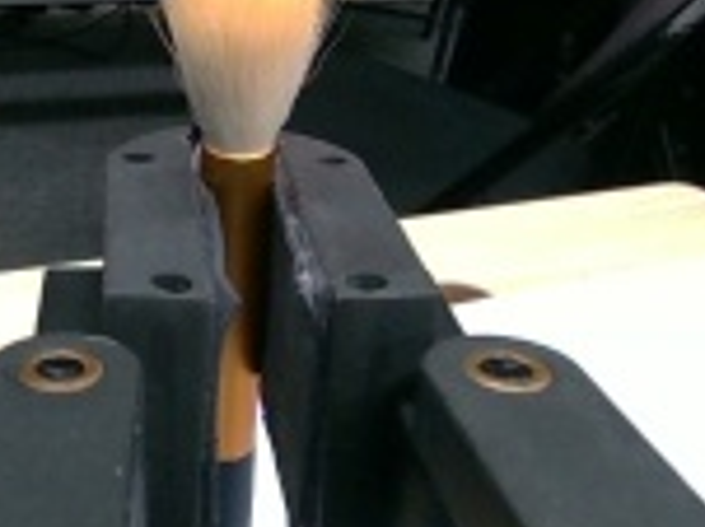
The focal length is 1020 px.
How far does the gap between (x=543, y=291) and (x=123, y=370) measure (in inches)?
19.36

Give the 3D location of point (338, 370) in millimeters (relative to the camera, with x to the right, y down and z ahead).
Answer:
(-1, 9, 84)

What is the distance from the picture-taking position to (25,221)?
1.606m

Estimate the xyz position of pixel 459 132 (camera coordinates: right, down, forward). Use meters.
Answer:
(0.112, -0.144, 1.143)

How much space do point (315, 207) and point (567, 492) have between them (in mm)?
40

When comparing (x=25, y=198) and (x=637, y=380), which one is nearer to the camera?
(x=637, y=380)

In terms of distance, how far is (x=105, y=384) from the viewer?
0.237 feet

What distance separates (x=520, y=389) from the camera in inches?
3.08

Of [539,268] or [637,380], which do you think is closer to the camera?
[637,380]

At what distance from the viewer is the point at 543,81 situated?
125.5cm

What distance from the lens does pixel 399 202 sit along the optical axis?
3.265ft

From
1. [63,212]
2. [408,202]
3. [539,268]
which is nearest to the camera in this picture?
[539,268]

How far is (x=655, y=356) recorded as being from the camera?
0.528 metres

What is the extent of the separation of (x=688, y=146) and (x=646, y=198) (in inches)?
35.99

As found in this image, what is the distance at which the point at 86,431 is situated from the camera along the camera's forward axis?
0.067m

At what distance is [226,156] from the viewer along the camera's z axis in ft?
0.338

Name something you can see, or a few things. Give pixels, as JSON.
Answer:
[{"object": "makeup brush", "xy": [245, 30]}]
